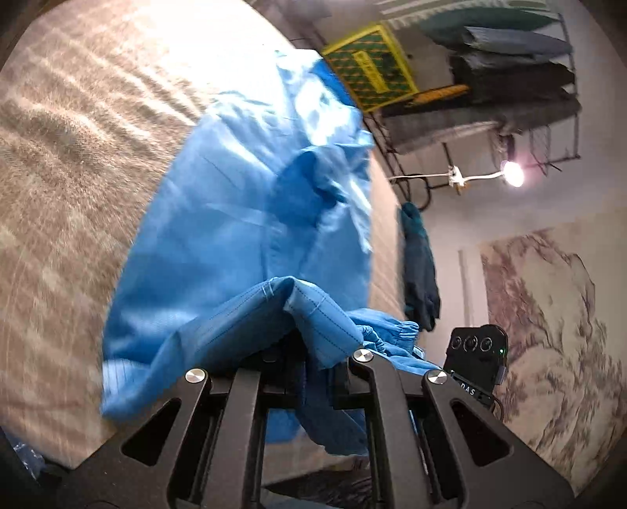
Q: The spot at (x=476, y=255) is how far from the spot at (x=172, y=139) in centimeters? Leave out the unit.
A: 163.5
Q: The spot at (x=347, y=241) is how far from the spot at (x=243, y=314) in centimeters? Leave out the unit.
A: 19.5
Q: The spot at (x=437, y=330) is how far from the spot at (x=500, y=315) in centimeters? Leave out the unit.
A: 39.8
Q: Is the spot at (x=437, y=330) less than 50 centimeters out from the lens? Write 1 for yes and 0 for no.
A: 0
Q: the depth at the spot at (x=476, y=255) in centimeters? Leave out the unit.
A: 130.4
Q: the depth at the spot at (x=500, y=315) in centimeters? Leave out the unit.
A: 101.6
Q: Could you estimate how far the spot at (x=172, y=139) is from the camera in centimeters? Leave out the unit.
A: 16.6
